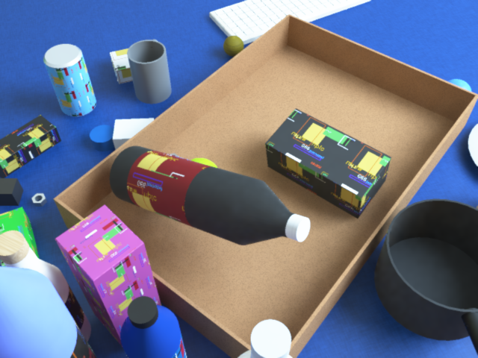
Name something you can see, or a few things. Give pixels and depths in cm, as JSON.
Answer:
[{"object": "bottle", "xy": [204, 197], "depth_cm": 65.6}]

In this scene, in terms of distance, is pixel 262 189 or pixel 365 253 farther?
pixel 365 253

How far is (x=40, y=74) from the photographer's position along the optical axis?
3.441 feet

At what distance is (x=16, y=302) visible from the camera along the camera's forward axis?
44.1 centimetres

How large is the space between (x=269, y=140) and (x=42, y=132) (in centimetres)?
39.6

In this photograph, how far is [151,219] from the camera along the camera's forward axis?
816 millimetres

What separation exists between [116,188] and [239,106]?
1.056ft

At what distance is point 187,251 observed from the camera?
2.554ft

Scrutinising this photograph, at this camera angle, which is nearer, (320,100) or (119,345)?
(119,345)

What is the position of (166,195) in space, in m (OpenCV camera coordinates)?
(-0.098, 0.023, 0.695)

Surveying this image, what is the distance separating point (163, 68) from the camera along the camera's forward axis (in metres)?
0.944

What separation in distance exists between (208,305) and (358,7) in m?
0.807

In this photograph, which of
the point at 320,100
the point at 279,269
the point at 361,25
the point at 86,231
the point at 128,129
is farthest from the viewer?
the point at 361,25

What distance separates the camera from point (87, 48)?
1101 millimetres

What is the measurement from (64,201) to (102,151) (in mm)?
167

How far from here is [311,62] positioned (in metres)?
1.063

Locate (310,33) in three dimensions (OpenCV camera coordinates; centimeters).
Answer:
(14.4, -29.3, 104.0)

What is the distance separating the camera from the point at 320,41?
1034 mm
